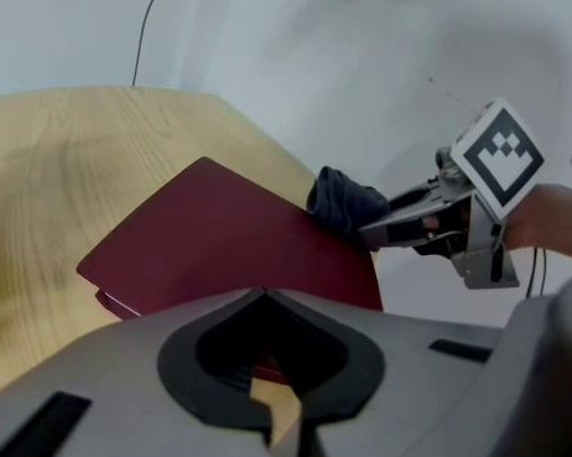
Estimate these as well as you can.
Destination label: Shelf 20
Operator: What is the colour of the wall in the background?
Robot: The wall is a pale greyish white.
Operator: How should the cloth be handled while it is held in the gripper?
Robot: The cloth should be held firmly enough not to slip and moved gently across the surface beneath it.
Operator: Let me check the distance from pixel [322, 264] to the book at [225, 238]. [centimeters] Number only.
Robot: 8.7
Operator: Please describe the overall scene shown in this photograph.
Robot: A dark red, flat object resembling a hardcover book or folder rests on a light wooden table beside a pale wall. On the right, a gripper bearing a black-and-white square marker holds a dark, crumpled cloth against it. Part of another gripper is visible in the foreground.
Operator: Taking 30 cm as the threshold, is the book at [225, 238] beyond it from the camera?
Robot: No.
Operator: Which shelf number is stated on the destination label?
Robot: Shelf 20.
